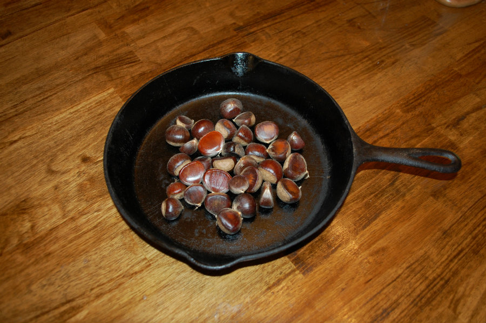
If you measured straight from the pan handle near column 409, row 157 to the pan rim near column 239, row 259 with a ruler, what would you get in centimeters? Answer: About 20.9 cm.
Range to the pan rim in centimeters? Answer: About 49.2 cm.
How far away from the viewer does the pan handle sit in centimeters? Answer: About 52.8 cm.
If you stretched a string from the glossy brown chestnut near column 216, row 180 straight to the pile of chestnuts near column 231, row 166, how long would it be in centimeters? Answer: About 3.1 cm.
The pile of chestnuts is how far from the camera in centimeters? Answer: About 58.9 cm.
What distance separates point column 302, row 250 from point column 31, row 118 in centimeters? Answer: About 39.5 cm.
